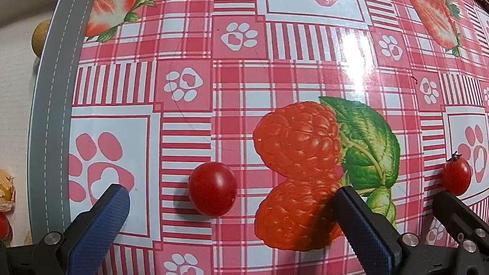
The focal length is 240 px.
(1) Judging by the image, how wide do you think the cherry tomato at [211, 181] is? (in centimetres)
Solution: 2.0 centimetres.
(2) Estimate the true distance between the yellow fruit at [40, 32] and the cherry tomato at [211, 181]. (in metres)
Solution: 0.126 metres.
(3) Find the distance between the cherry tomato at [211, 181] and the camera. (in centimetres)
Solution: 9.5 centimetres.
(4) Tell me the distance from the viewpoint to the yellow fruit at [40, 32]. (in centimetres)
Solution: 10.2 centimetres.
